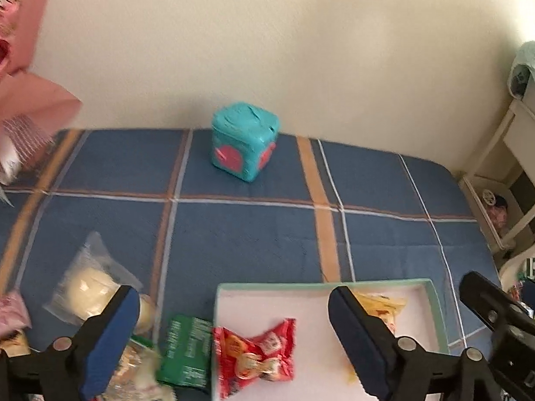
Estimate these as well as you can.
Locate the blue plaid table with one point. If it isn't there, say "none". Answer: column 255, row 232
At which pixel can you see a green pack, and how far away, in centimetres? If it isn't there, say "none". Answer: column 188, row 353, 23 cm
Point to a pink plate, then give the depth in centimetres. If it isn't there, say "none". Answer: none
Where in the image do you see the red snack pack, and how far from the camera (in centimetres)? If it isn't there, say "none". Answer: column 255, row 355, 23 cm
Locate the shallow white tray and estimate the distance from the camera (centimetres). If it isn't there, say "none". Answer: column 321, row 287, 30 cm
